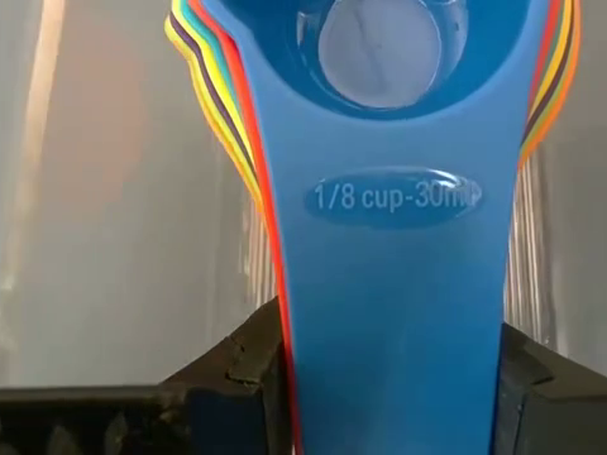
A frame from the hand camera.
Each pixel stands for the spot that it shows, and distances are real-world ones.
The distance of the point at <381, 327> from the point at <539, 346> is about twenty-eight millimetres.
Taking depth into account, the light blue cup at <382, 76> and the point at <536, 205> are one hundred sixteen millimetres apart.
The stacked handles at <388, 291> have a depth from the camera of sixty-nine millimetres.
